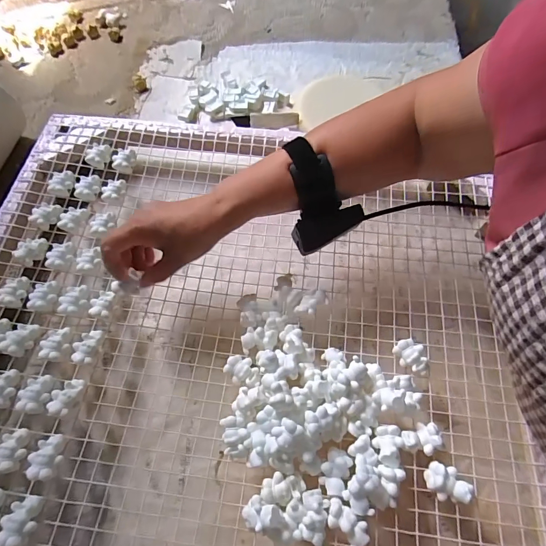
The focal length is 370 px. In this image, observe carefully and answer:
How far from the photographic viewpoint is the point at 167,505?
347 mm

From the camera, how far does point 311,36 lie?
0.688 metres

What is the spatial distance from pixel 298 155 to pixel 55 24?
24.44 inches

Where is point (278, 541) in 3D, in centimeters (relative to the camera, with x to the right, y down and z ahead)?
(0.4, 20.9, 28.8)

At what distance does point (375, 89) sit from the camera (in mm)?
627

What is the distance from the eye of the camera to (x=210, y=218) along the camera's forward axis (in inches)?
13.21

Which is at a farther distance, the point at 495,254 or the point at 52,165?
the point at 52,165

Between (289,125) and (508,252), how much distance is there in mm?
411

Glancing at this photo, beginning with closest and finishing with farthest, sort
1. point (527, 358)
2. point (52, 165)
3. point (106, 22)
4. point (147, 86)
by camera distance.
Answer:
point (527, 358) → point (52, 165) → point (147, 86) → point (106, 22)

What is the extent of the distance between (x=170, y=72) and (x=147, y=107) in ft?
0.295

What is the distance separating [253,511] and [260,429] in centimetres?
6.0

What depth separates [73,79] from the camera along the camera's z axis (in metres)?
0.624

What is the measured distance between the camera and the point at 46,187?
44.0 centimetres

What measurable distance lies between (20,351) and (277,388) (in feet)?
0.815

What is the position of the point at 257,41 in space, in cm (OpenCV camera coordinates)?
(-2.9, -42.9, 68.6)

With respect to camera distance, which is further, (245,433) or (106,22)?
(106,22)

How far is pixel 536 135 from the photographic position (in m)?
0.212

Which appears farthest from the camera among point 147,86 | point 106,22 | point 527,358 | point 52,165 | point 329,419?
point 106,22

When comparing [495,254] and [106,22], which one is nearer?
[495,254]

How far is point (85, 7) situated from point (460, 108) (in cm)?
75.9

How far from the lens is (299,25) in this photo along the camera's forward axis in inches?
27.58

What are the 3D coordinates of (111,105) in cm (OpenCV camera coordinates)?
(-25.8, -26.8, 59.1)

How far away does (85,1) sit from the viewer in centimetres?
70.4
